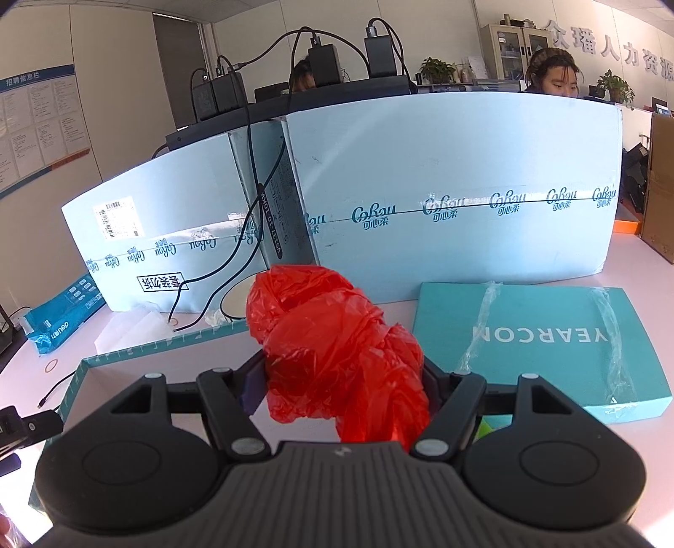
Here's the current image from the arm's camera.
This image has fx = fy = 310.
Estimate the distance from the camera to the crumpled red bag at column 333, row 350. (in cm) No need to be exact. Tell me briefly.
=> Roughly 11 centimeters from the viewpoint.
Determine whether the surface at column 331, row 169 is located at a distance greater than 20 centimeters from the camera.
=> Yes.
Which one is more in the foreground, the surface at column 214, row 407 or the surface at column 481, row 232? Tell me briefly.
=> Should be the surface at column 214, row 407.
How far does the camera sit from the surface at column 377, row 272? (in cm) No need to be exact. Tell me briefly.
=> It's 41 centimeters away.
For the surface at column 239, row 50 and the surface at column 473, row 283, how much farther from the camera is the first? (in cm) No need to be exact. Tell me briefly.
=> Around 268 centimeters, I think.
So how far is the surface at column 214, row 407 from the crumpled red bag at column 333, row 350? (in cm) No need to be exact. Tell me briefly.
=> Close to 5 centimeters.
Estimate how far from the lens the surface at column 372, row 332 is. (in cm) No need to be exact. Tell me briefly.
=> It's 11 centimeters away.
